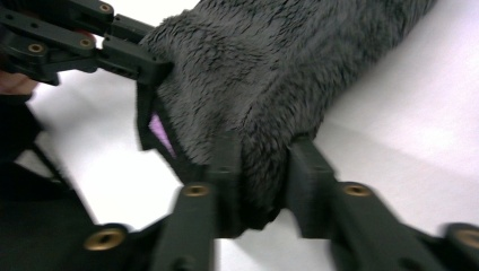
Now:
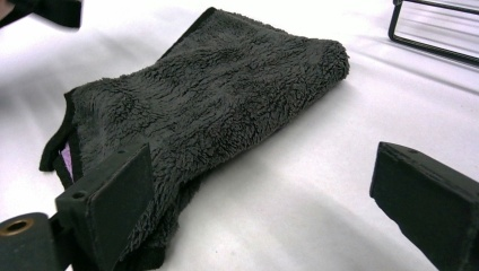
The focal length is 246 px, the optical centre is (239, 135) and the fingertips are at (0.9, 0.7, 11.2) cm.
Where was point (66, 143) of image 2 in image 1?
[152, 114]
